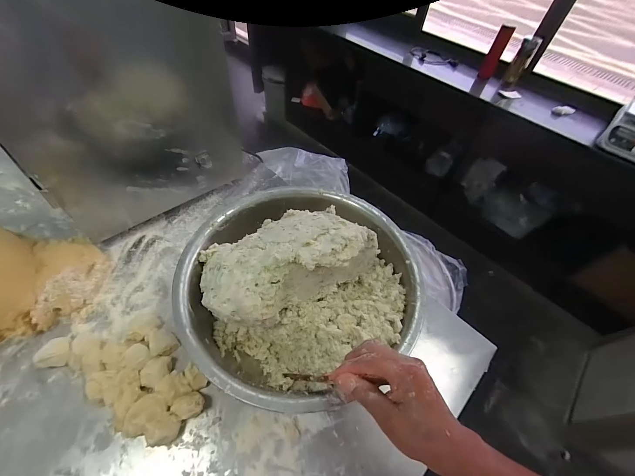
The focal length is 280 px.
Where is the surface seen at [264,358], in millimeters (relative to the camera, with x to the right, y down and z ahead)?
(-88, 199, 466)

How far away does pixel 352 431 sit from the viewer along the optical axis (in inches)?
16.61

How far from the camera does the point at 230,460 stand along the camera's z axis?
1.302 feet

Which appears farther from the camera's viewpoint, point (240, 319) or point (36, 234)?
point (36, 234)

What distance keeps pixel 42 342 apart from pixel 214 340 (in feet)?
0.995

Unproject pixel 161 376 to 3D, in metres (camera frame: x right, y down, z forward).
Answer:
(-0.239, 0.213, 0.434)

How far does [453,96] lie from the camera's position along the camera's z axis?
1569 millimetres

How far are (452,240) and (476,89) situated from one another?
0.851m

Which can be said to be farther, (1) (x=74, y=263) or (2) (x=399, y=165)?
(2) (x=399, y=165)

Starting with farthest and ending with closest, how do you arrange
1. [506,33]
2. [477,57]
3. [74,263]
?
[477,57], [506,33], [74,263]

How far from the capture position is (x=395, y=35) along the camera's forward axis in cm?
184.1

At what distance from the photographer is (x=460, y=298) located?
97.2 centimetres

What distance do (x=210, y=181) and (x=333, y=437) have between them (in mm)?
615

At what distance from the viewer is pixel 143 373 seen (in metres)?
0.442

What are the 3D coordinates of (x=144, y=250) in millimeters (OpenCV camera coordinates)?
(-366, 26, 599)

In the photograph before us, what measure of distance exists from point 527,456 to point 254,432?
55.52 inches

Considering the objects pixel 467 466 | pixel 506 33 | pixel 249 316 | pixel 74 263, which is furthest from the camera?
pixel 506 33

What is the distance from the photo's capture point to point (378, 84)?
6.610ft

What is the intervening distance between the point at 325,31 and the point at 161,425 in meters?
2.499

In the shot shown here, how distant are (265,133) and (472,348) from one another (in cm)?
203.2

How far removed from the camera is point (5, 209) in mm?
641

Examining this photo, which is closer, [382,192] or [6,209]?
[6,209]

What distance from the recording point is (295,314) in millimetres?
432
